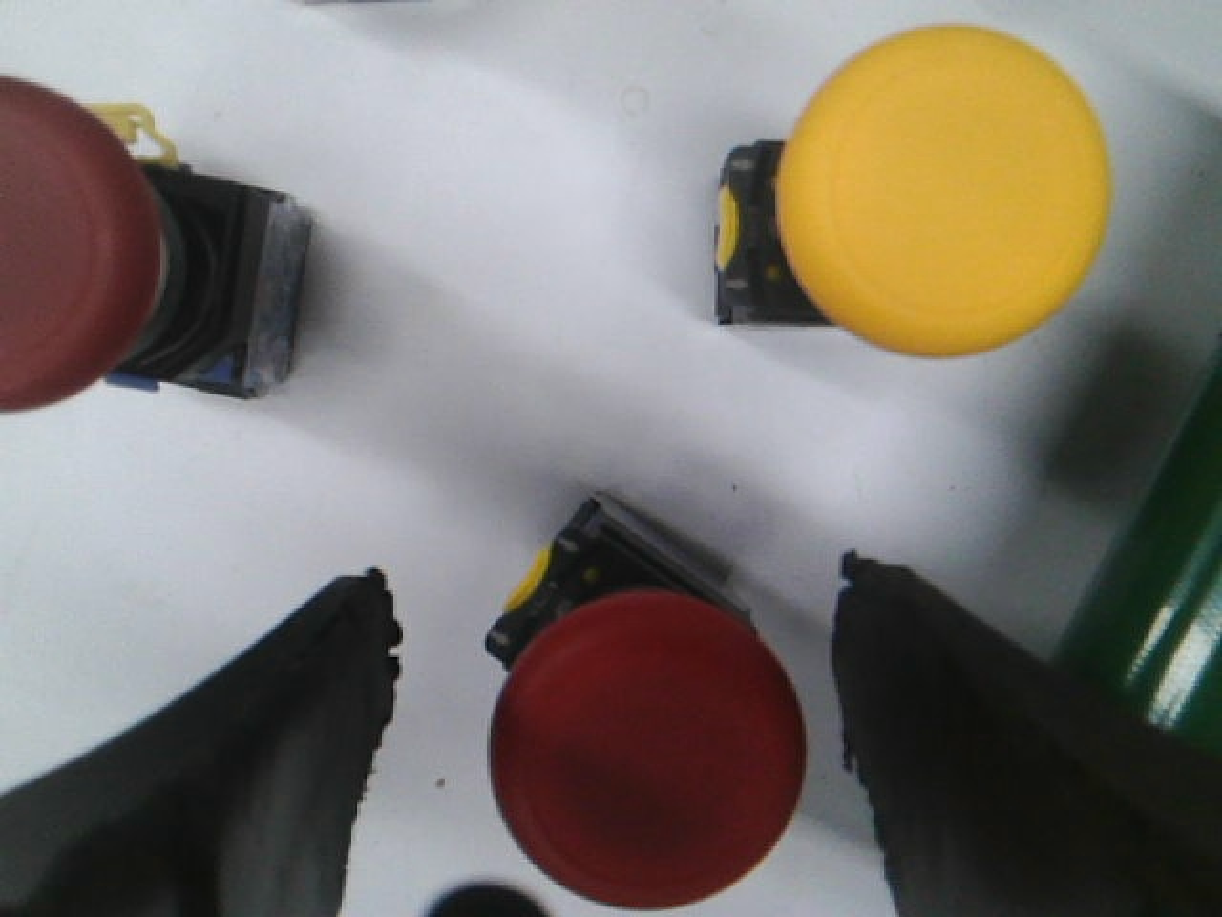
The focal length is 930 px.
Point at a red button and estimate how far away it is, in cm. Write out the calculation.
Location: (652, 740)
Edges: (491, 749), (804, 749)
Span in the image = 804 − 491 = 313 px
True span ≈ 3.8 cm
Distance = focal length × true span / span in the image = 930 × 3.8 / 313 = 11.3 cm
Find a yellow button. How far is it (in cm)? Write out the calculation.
Location: (944, 186)
Edges: (778, 191), (1108, 191)
Span in the image = 1108 − 778 = 330 px
True span ≈ 3.8 cm
Distance = focal length × true span / span in the image = 930 × 3.8 / 330 = 10.7 cm
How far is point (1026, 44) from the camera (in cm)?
11.0
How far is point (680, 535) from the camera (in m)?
0.19
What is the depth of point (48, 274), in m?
0.10
